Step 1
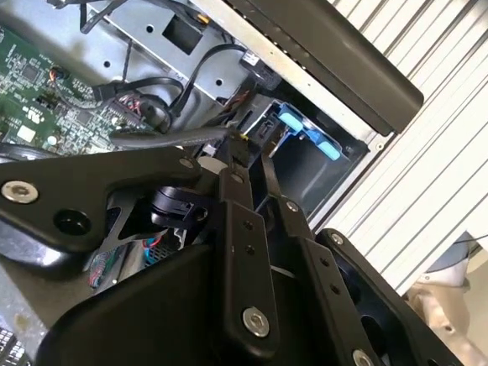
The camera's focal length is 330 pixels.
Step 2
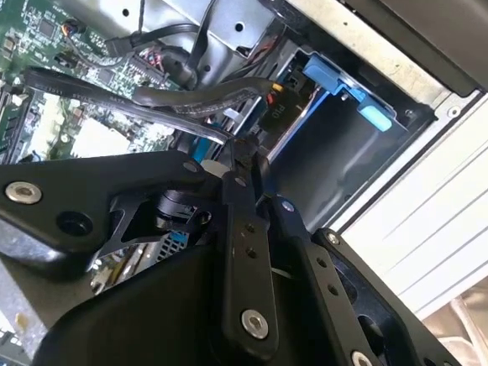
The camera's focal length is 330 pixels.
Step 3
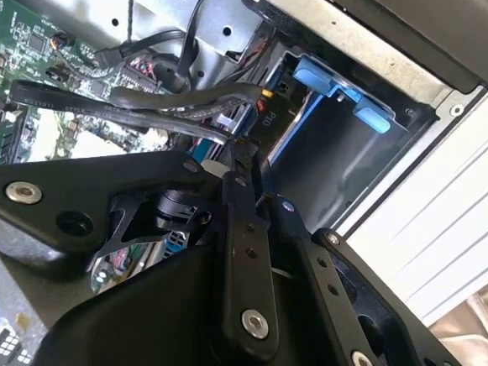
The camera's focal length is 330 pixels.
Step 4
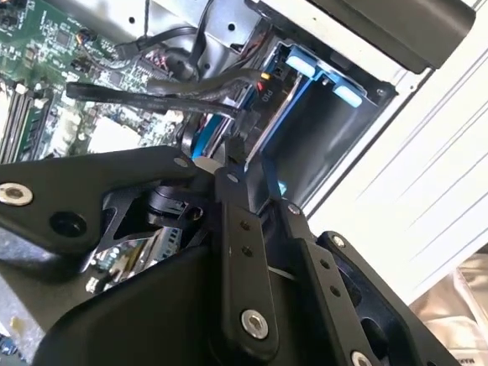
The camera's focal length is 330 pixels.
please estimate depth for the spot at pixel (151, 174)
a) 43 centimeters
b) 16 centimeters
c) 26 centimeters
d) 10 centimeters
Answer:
d
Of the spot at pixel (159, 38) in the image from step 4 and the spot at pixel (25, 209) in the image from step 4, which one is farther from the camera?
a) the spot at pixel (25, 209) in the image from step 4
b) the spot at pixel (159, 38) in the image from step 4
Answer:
b
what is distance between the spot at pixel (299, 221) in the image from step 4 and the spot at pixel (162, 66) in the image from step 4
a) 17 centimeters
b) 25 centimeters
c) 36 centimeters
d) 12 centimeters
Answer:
b
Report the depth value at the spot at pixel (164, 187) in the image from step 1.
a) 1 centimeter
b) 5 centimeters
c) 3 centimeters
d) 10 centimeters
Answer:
d
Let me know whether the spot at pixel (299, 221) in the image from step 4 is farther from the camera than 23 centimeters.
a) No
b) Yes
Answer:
a
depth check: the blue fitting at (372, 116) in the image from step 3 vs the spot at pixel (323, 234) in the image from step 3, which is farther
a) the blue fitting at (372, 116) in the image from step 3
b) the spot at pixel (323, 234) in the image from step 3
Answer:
a
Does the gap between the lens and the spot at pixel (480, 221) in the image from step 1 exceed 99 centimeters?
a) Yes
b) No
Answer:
b
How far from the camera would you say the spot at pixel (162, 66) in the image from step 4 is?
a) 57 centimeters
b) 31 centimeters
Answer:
b
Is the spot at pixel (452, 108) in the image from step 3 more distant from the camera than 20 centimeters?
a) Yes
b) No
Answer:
b
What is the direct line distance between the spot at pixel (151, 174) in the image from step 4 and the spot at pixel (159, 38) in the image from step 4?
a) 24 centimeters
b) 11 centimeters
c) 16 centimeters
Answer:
a
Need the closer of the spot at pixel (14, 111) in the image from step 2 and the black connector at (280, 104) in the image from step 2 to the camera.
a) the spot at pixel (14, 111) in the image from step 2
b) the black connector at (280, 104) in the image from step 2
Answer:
b
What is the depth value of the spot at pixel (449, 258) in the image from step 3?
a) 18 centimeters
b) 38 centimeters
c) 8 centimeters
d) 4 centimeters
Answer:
b
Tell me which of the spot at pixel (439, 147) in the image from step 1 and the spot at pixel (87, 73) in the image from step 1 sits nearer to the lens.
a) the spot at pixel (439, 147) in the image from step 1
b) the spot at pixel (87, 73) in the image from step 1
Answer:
b
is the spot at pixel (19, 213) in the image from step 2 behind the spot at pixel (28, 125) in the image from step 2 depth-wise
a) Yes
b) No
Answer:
b
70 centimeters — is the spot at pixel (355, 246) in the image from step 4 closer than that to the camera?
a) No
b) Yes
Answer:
b
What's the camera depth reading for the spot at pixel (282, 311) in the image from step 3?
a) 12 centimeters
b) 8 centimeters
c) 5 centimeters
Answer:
b
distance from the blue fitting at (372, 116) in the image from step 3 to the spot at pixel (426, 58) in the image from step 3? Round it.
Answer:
3 centimeters.
